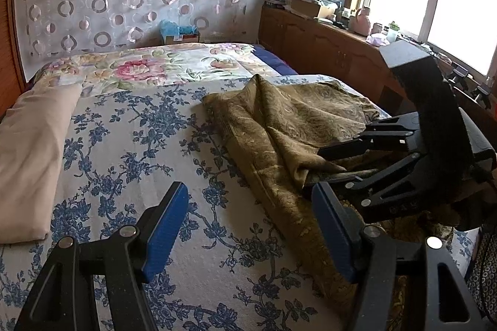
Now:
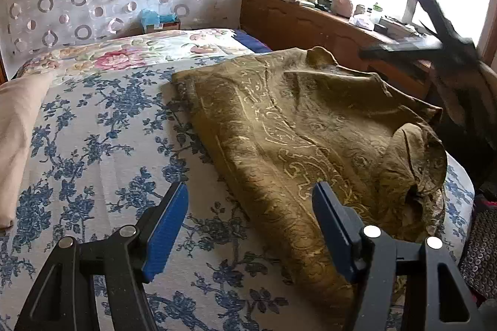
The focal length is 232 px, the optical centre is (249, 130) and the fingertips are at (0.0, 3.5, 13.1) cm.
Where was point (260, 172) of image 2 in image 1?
[295, 199]
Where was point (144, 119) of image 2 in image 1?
[181, 140]
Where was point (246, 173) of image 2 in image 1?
[283, 200]
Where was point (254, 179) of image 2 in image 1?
[290, 205]
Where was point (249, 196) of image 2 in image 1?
[286, 220]
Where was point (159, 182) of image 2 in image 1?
[201, 203]
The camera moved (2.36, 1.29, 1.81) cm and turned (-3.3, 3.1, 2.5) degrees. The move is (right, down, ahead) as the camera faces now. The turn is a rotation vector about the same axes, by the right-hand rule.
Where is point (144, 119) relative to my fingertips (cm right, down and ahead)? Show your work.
Same point in image 1: (181, 140)
Lens distortion: too large to triangulate
Depth by eye ≈ 23.9 cm
Right of the camera ≈ -11.6 cm
Down from the camera ≈ -1.2 cm
Offset = (right, down, depth) - fingertips = (-11.6, -1.2, 23.9) - (0.0, 3.5, 13.1) = (-11.6, -4.7, 10.8) cm
Is that point where the fingertips would close? no
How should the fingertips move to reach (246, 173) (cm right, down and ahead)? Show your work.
Same point in image 1: (283, 200)
Lens distortion: too large to triangulate
Depth by eye ≈ 17.5 cm
Right of the camera = (x - centre x) * depth / focal length = (246 - 249) * 17.5 / 232 = -0.2 cm
Down from the camera = (y - centre y) * depth / focal length = (173 - 130) * 17.5 / 232 = 3.2 cm
Offset = (right, down, depth) - fingertips = (-0.2, 3.2, 17.5) - (0.0, 3.5, 13.1) = (-0.2, -0.3, 4.4) cm
Is that point where the fingertips would close? no
